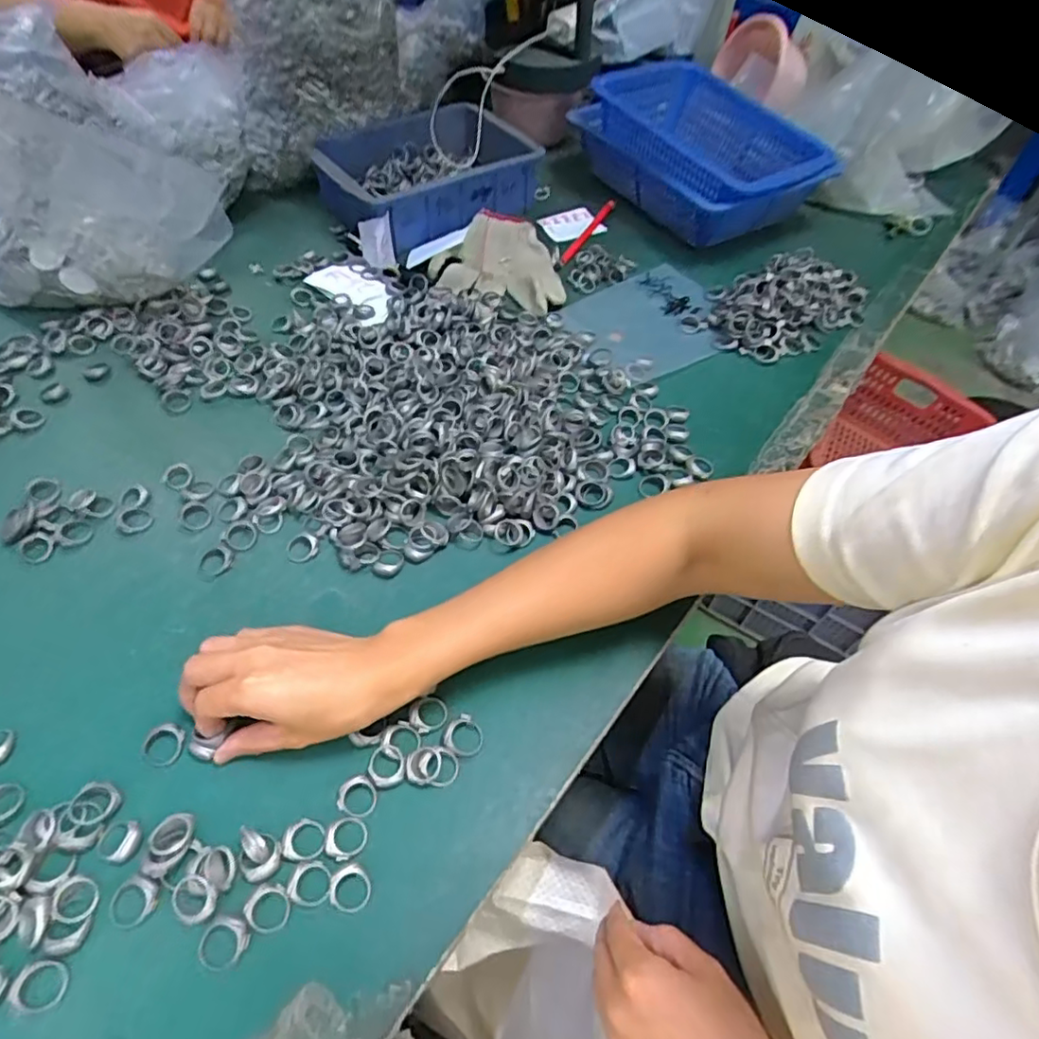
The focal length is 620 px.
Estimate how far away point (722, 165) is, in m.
0.75
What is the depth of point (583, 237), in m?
0.76
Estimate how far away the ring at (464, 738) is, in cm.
38.3
